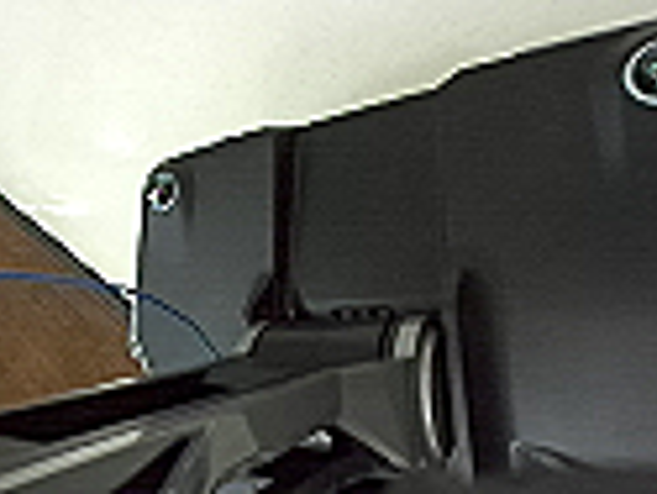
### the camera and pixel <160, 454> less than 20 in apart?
Yes.

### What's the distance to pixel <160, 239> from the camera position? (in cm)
62.6 cm.

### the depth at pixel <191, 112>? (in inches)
38.8 in.

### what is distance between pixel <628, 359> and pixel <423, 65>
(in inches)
21.6 in.

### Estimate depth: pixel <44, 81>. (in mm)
1195 mm.

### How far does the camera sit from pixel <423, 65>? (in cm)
77.8 cm.

